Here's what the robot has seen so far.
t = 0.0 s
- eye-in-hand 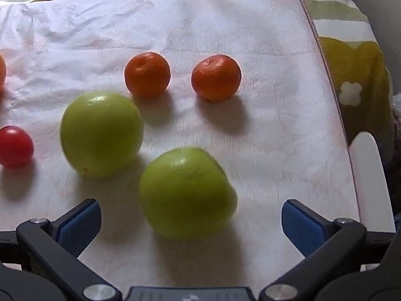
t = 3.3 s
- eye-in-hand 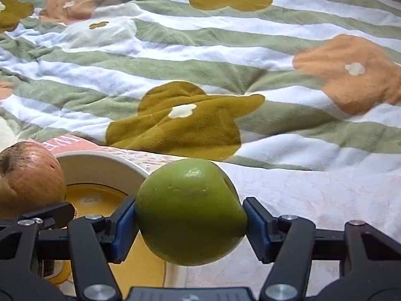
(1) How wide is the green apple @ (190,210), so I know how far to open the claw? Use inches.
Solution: about 1.7 inches
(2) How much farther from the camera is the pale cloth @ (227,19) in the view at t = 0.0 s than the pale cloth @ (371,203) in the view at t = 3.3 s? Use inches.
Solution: 3.0 inches
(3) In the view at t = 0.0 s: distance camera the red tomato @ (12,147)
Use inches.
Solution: about 7.5 inches
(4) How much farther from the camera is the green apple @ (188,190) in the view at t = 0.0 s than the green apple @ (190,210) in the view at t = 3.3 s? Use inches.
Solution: 1.5 inches
